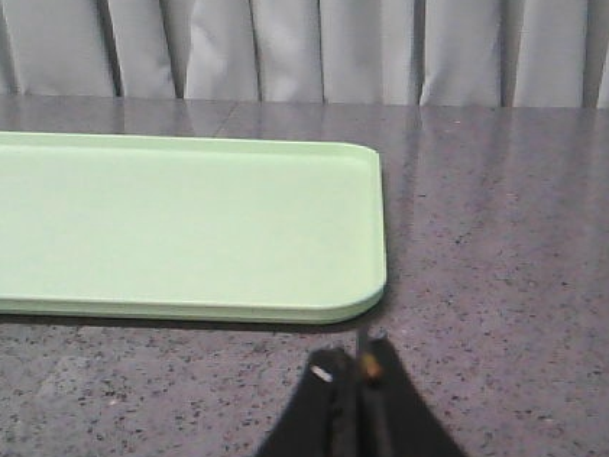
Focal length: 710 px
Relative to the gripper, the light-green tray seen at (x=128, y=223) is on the left.
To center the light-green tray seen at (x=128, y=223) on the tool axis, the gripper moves 0.133 meters left and 0.089 meters down.
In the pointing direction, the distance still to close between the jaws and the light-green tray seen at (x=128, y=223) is 0.299 meters.
